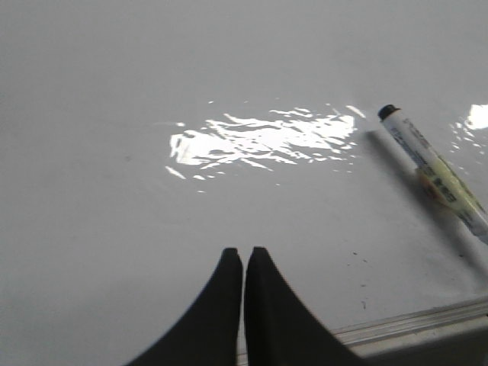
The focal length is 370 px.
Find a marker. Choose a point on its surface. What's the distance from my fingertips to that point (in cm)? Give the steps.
Where the fingertips would meet: pixel (243, 274), depth: about 11.6 cm
Marker: pixel (431, 168), depth: about 25.8 cm
Forward = object depth - fingertip depth = 25.8 - 11.6 = 14.2 cm
Right of the fingertips: about 12.7 cm
Down from the fingertips: about -3.2 cm
Total distance = sqrt(forward^2 + right^2 + down^2) = sqrt(14.2^2 + 12.7^2 + (-3.2)^2) = 19.3 cm
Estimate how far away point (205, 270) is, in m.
0.215
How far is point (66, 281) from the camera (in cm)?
19.9
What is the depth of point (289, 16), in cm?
30.5
